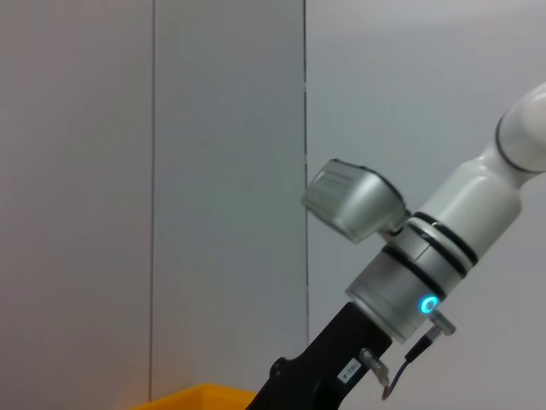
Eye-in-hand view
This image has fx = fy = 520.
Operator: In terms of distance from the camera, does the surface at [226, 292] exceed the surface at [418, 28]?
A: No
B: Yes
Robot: A
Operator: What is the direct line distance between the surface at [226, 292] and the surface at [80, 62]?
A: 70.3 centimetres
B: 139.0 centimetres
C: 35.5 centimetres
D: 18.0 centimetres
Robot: C
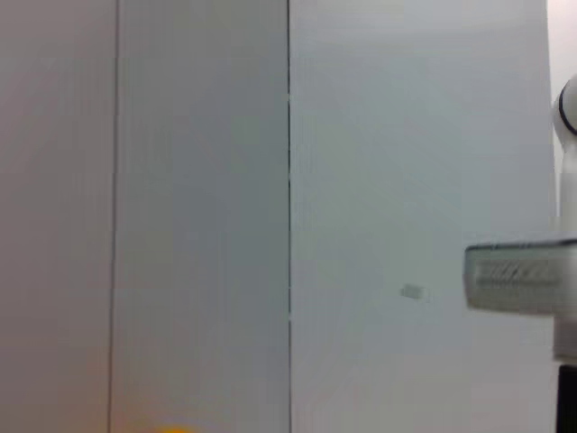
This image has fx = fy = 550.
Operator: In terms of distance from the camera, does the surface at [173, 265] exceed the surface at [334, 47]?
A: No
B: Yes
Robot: A
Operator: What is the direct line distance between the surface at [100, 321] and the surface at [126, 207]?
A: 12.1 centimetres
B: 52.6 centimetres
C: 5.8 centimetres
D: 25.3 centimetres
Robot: A
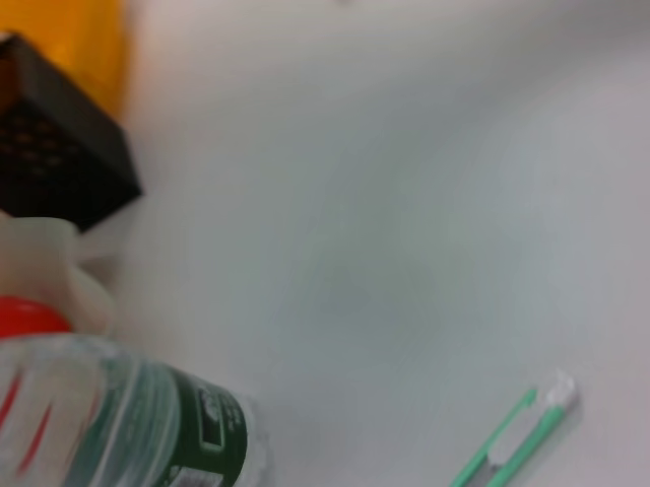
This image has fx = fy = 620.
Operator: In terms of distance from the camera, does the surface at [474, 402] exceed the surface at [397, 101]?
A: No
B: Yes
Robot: A
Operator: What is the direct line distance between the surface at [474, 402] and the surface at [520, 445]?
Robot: 2.8 centimetres.
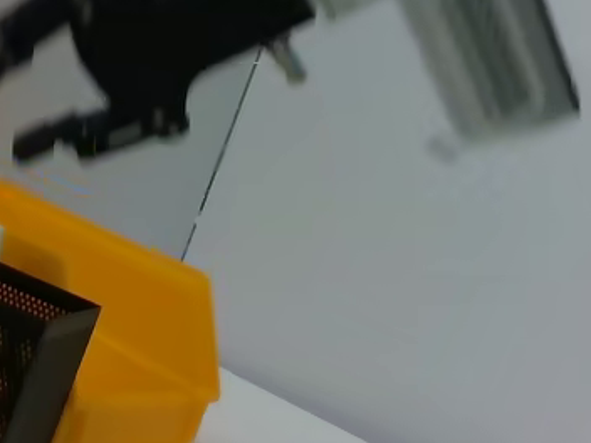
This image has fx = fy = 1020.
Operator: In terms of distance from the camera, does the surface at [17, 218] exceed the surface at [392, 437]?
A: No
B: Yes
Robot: A
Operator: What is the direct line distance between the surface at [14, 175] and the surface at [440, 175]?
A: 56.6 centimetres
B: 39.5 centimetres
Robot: B
